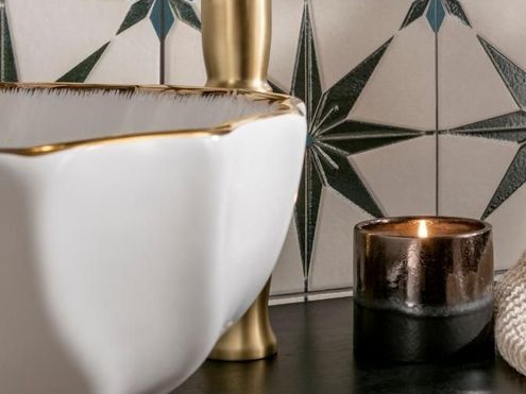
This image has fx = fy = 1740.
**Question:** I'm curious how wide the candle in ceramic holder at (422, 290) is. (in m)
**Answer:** I'd put it at 0.086 m.

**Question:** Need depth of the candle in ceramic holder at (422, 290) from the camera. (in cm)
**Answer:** Depth: 102.5 cm.

